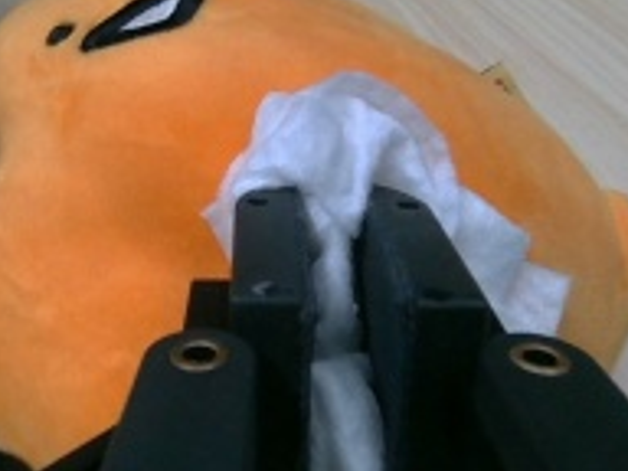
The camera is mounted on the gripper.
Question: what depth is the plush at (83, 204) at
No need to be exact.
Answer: Roughly 4 in.

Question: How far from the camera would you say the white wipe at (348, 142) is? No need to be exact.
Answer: The depth is 4 in.

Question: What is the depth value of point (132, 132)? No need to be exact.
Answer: 4 in or so.

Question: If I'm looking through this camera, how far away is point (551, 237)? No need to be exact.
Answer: 4 in.

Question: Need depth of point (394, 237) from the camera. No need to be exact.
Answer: It's 3 in away.

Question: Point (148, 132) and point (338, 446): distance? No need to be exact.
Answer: Approximately 2 in.

